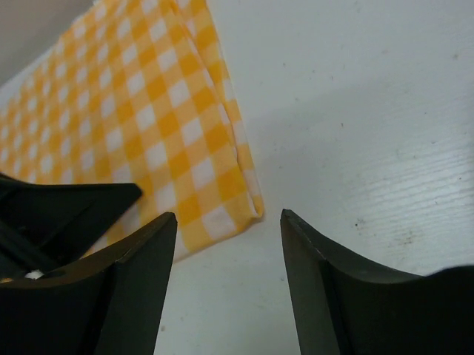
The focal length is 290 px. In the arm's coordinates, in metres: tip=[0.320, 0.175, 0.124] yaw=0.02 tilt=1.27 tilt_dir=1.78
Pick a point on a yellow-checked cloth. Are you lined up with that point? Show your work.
Yellow-checked cloth: pixel (129, 101)
Where the gripper would land if it went straight down: (294, 239)
Offset right in the picture ≈ -0.198 m
Offset up in the picture ≈ 0.186 m
Picture right, in the arm's axes = (cos(yaw), sin(yaw)) = (cos(0.02), sin(0.02)) = (1.000, 0.020)
Picture up, in the arm's axes = (-sin(yaw), cos(yaw)) = (-0.020, 1.000)
Move = offset right × picture right + offset up × picture up = -0.198 × (1.000, 0.020) + 0.186 × (-0.020, 1.000) = (-0.202, 0.182) m
Target = tip + move = (0.320, 0.175) + (-0.202, 0.182) = (0.118, 0.357) m
Length of the move = √((-0.202)² + 0.182²) = 0.272 m
Lined up (within 0.02 m)? 0.272 ≥ 0.02, so no
